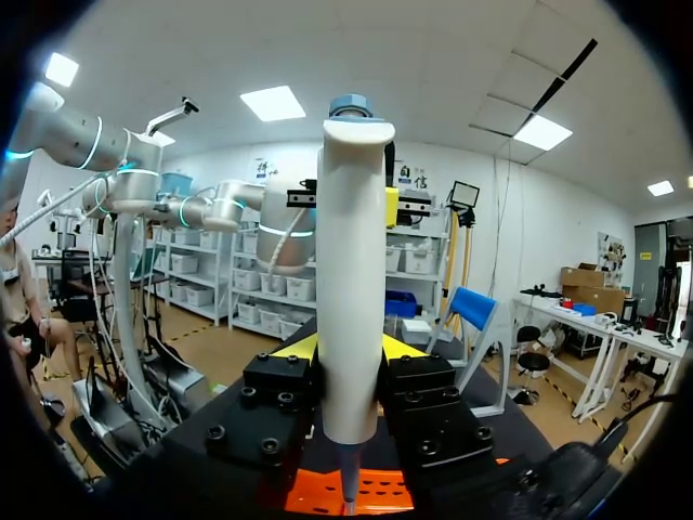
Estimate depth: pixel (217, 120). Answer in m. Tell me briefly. Depth: 2.3 meters.
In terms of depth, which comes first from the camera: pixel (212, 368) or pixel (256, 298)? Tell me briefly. Pixel (212, 368), it seems.
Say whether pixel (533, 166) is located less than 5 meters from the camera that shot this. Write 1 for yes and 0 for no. 1
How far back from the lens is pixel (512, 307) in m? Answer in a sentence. Its depth is about 2.4 meters.
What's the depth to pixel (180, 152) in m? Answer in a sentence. That's 3.1 meters.
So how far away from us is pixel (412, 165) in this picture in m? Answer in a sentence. The depth is 2.7 meters.
